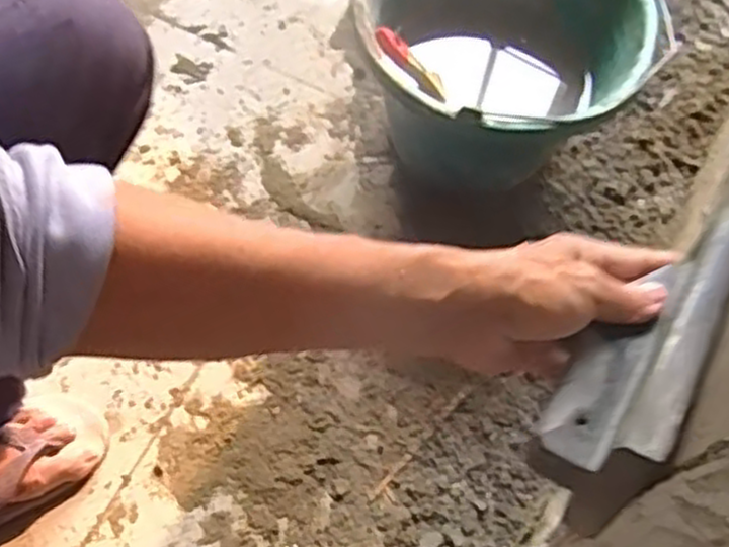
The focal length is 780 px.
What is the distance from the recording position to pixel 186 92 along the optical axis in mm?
918

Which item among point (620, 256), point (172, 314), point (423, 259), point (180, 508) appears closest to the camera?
point (172, 314)

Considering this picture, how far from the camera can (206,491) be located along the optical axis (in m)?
0.701

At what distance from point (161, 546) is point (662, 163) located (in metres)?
0.653

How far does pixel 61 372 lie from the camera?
0.746 metres

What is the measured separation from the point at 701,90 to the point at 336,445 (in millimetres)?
567

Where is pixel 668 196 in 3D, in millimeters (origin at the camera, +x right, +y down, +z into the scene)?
(317, -78, 868)

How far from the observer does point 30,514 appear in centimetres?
67.5

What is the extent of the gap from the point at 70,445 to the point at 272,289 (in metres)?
0.431

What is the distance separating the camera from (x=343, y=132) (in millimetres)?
899

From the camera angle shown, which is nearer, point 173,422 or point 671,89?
point 173,422

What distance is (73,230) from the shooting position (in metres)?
0.303

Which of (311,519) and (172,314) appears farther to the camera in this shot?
(311,519)

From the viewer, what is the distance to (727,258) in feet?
1.433

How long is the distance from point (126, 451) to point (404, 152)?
43.7 centimetres

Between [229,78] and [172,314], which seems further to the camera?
[229,78]

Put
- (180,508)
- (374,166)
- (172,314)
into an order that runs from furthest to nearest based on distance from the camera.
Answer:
(374,166)
(180,508)
(172,314)

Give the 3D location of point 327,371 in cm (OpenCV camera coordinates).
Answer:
(-3.8, 9.7, 76.5)

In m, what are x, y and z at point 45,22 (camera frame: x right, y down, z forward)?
(-0.173, -0.134, 0.428)

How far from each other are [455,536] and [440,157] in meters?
0.406

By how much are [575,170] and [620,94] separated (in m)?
0.168

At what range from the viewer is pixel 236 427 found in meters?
0.728

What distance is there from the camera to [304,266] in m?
0.359
